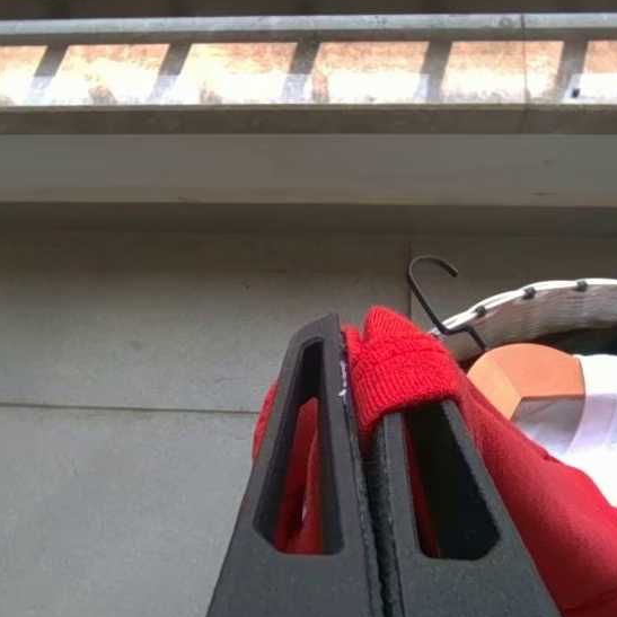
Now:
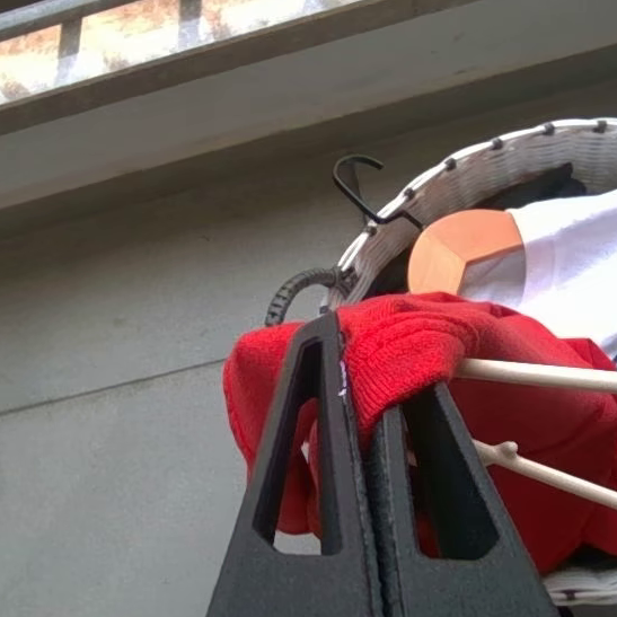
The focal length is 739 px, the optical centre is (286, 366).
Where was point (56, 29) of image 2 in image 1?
[163, 48]
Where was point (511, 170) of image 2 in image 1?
[584, 314]
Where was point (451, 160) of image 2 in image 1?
[531, 290]
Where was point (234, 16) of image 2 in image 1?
[342, 83]
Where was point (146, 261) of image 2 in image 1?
[180, 292]
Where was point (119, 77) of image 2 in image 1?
[212, 111]
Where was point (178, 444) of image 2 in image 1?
[163, 486]
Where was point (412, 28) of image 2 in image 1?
[512, 143]
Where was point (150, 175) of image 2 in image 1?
[209, 210]
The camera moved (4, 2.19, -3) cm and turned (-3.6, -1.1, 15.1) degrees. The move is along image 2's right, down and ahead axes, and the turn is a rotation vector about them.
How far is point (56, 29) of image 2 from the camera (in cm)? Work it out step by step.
In image 1: (163, 48)
Lens distortion: small
Without the rotation = (163, 48) rotated by (3.6, 1.1, -15.1) degrees = (88, 36)
Shift in x = 88 - 56 = 32 px
Pixels from centre = 88 - 286 = -198 px
Depth = (focal length * move right - pixels from centre * move ahead) / shift = (739 * 4 - (-198) * (-3)) / 32 = (2956 - 594) / 32 = 2362 / 32 = 73.8 cm
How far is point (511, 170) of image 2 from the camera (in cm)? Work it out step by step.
In image 1: (584, 314)
Lens distortion: small
Without the rotation = (584, 314) rotated by (3.6, 1.1, -15.1) degrees = (573, 188)
Shift in x = 573 - 511 = 62 px
Pixels from centre = 573 - 286 = 287 px
Depth = (focal length * move right - pixels from centre * move ahead) / shift = (739 * 4 - 287 * (-3)) / 62 = (2956 - (-861)) / 62 = 3817 / 62 = 61.6 cm
